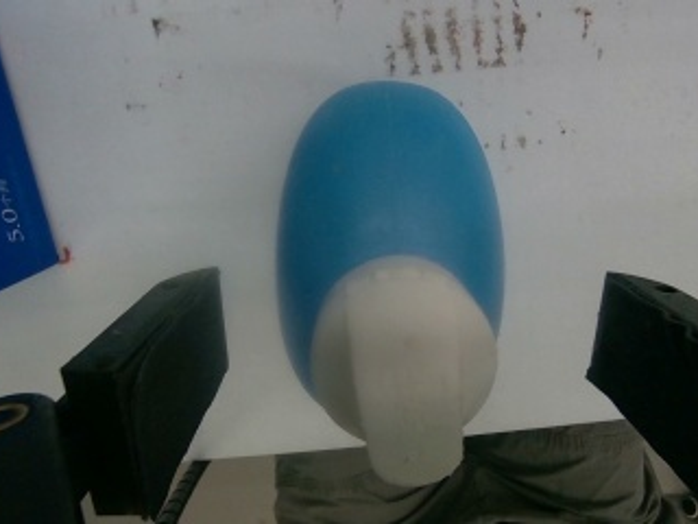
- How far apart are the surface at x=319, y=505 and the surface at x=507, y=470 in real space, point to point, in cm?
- About 18.8 centimeters
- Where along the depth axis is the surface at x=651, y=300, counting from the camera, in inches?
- About 3.2 inches
